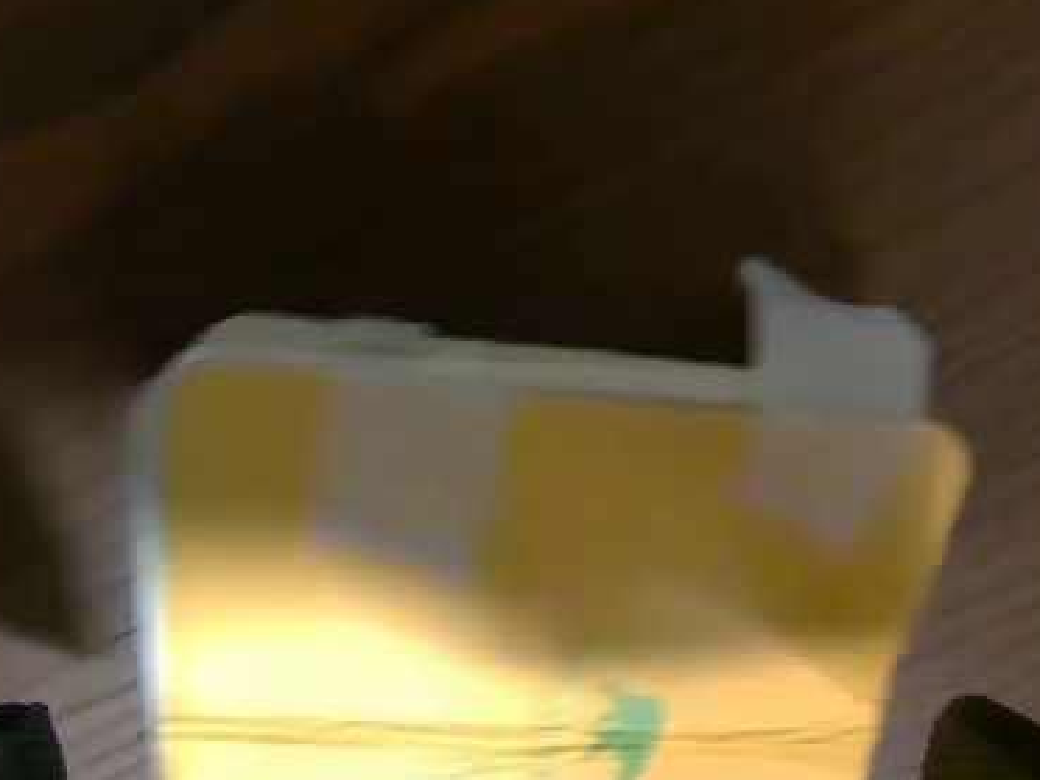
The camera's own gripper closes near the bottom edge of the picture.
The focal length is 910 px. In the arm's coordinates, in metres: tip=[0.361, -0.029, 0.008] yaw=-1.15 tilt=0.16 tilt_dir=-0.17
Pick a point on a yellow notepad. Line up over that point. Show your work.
Yellow notepad: pixel (510, 731)
Where the gripper would land: (482, 751)
Error right in the image ≈ 0.003 m
Error up in the image ≈ 0.003 m
Image right, in the arm's axes = (cos(yaw), sin(yaw)) = (cos(-1.15), sin(-1.15)) = (0.408, -0.913)
Image up, in the arm's axes = (-sin(yaw), cos(yaw)) = (0.913, 0.408)
Move = error right × image right + error up × image up = 0.003 × (0.408, -0.913) + 0.003 × (0.913, 0.408) = (0.004, -0.002) m
New position = tip + move = (0.361, -0.029) + (0.004, -0.002) = (0.365, -0.031) m
Length of the move = √(0.004² + (-0.002)²) = 0.004 m
Lined up before moving (within 0.02 m)? 0.004 < 0.02, so yes
